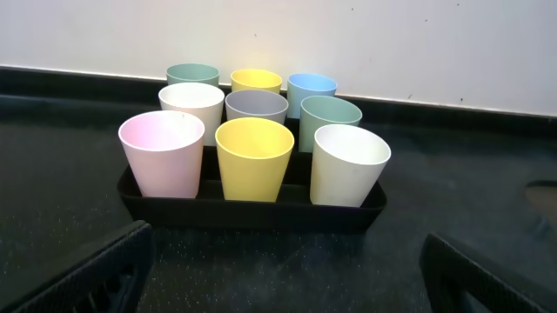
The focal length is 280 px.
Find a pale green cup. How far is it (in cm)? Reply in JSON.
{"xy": [327, 109], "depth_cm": 39.2}
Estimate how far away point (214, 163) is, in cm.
33.6
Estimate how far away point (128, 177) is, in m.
0.281
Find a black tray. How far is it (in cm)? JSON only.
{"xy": [291, 214], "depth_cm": 27.9}
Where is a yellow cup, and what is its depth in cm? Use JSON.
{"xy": [254, 139], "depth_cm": 31.6}
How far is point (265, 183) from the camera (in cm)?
27.3
